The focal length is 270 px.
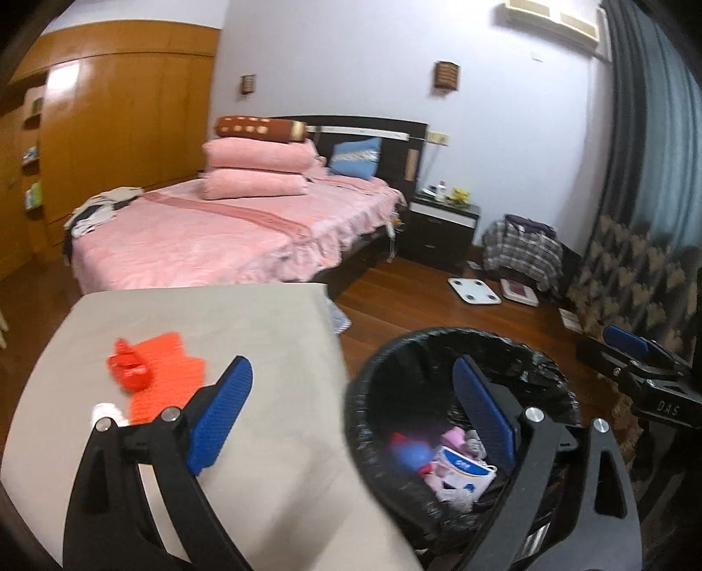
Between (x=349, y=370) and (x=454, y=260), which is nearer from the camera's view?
(x=349, y=370)

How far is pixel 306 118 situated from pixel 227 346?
2492mm

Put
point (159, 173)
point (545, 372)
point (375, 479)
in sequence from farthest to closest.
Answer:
1. point (159, 173)
2. point (545, 372)
3. point (375, 479)

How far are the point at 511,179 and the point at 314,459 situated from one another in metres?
2.163

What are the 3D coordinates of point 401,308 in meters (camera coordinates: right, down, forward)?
(0.254, 0.105, 1.420)

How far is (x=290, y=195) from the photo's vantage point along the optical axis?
1408mm

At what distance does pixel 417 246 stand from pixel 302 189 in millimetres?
900

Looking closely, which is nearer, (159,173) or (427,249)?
(427,249)

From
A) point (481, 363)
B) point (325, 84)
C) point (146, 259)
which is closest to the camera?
point (481, 363)

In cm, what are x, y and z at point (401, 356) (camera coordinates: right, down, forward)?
(7.1, 10.0, 38.6)

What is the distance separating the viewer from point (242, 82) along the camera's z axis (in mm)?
2203

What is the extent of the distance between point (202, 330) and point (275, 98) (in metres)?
2.841

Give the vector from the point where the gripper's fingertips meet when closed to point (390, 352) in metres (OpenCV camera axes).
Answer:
(0.053, 0.056, 0.244)

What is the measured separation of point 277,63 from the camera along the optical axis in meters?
2.050

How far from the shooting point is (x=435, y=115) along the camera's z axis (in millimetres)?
1743

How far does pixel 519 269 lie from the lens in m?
1.681

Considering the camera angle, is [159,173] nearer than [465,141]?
No

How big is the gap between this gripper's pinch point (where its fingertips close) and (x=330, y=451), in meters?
0.184

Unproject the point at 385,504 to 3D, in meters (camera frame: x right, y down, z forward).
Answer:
(0.030, 0.208, 0.197)

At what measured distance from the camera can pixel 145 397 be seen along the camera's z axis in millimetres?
237

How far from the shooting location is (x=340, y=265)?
1309mm

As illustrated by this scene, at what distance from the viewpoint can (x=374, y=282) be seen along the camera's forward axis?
1.627 metres

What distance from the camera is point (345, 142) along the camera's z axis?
209.5 centimetres

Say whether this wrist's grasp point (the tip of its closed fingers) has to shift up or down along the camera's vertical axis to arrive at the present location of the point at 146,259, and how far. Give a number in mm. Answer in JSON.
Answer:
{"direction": "up", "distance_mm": 124}

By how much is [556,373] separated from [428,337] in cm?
22.6

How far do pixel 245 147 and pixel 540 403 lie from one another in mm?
1534

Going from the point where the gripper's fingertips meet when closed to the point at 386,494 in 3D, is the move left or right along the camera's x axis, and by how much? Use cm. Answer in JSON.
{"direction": "right", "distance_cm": 3.1}
